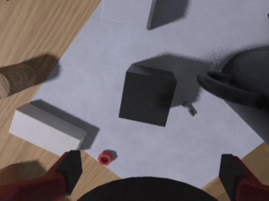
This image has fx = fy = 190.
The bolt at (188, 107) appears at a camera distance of 21.6 centimetres.
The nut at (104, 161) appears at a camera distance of 25.5 centimetres.
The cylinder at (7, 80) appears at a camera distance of 18.9 centimetres.
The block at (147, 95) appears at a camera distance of 17.4 centimetres.
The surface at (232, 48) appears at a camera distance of 19.5 centimetres.
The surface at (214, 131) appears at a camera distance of 22.9 centimetres.
